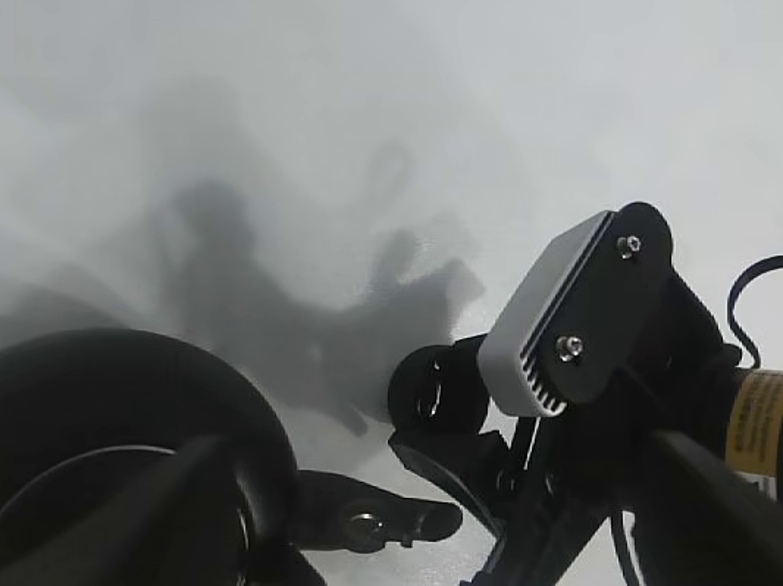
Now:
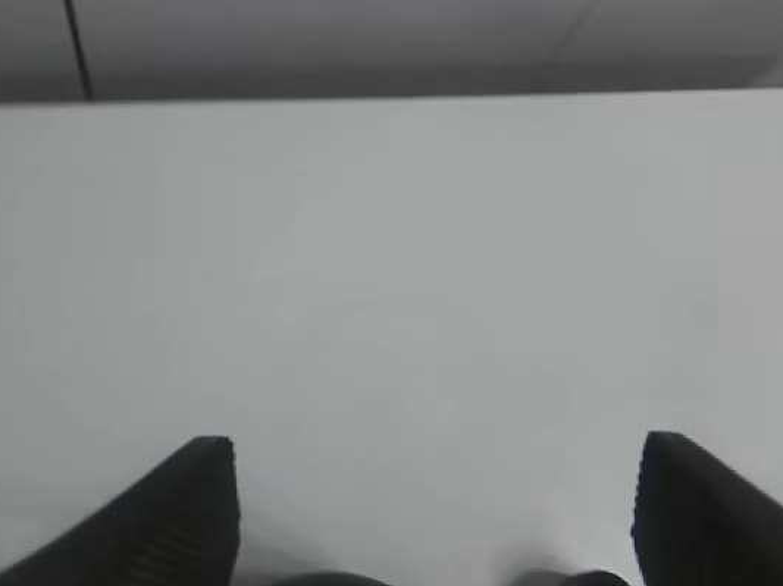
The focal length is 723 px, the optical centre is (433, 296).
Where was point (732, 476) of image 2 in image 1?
on the gripper
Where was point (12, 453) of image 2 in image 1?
out of view
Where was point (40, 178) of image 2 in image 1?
out of view
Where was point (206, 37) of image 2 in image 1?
out of view
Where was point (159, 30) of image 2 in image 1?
out of view
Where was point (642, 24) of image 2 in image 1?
out of view
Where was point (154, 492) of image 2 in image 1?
on the gripper
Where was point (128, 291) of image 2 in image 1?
out of view
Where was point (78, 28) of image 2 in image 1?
out of view
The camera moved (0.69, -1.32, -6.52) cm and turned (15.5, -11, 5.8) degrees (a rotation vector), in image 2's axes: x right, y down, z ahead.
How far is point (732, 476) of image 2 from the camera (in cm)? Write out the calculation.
Match in image 1: it moves with the camera, so can't triangulate
Depth by eye ≈ 10.1 cm
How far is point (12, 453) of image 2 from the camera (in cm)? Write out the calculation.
Match in image 1: out of view, so can't triangulate
Depth by eye ≈ 33.1 cm
